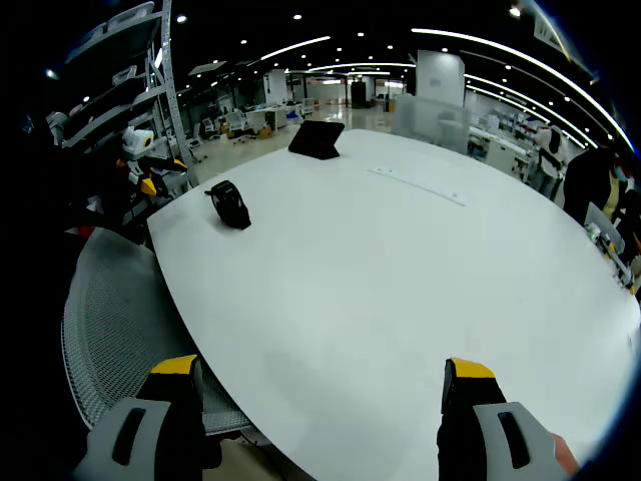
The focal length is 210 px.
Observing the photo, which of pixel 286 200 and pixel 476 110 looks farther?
pixel 476 110

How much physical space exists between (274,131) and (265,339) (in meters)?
4.44

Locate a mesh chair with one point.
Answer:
(120, 312)

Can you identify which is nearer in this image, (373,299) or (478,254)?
(373,299)

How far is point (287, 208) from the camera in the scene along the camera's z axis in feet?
1.38

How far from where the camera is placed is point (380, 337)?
0.733ft

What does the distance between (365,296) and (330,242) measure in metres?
0.11

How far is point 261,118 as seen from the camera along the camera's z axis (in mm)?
3586

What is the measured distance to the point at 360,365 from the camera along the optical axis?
0.665 feet

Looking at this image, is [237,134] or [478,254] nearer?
[478,254]

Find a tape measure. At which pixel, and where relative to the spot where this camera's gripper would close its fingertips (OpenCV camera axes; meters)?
(229,202), offset (-0.182, -0.164, 0.248)

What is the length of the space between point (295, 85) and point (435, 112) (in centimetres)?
555.6

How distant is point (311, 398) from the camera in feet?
0.59

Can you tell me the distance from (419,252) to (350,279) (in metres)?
0.12

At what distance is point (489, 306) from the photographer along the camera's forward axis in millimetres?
228

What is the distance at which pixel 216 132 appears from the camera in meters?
4.18

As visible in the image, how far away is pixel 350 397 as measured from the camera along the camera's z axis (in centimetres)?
17.8

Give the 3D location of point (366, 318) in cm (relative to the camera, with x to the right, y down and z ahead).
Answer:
(5.2, 7.4, 24.3)

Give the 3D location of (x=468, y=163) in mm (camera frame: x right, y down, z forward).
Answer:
(552, -349, 610)
